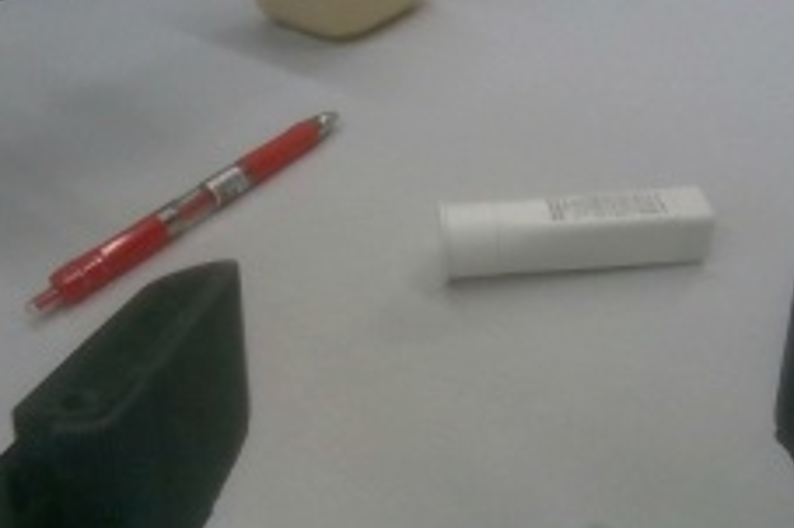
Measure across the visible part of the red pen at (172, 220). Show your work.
Physical size: about 14.5 cm
Opposite edges: (30, 308), (337, 119)
Apparent size = sqrt((337 - 30)^2 + (308 - 119)^2) = 361 px
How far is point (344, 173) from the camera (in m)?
0.31
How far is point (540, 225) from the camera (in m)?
0.24
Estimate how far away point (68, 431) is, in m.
0.06
